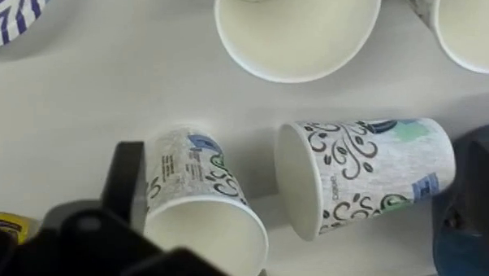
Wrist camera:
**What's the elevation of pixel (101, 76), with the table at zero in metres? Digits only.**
0.000

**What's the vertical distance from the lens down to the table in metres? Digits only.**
0.404

